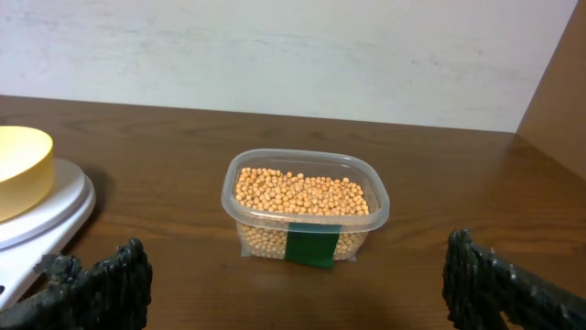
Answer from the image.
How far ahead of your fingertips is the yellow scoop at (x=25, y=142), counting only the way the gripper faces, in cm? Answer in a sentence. Along where the gripper points, the separation between its tips and the yellow scoop at (x=25, y=142) is 21.3 centimetres.
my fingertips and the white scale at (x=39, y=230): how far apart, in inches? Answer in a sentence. The gap from the gripper tips to the white scale at (x=39, y=230) is around 11.3 inches.
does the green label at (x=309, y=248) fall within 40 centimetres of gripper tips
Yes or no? yes
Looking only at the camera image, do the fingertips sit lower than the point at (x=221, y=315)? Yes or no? No.
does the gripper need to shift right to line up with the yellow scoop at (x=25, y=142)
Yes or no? no
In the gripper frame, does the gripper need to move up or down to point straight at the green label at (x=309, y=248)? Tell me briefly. It's down in the gripper's frame.
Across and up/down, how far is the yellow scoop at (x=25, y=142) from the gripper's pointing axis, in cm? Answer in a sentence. It's 27.7 centimetres left and 3.6 centimetres down in the gripper's frame.
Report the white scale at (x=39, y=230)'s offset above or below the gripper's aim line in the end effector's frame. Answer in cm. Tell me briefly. Shift 9.5 centimetres down.
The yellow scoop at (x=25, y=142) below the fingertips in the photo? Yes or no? No.
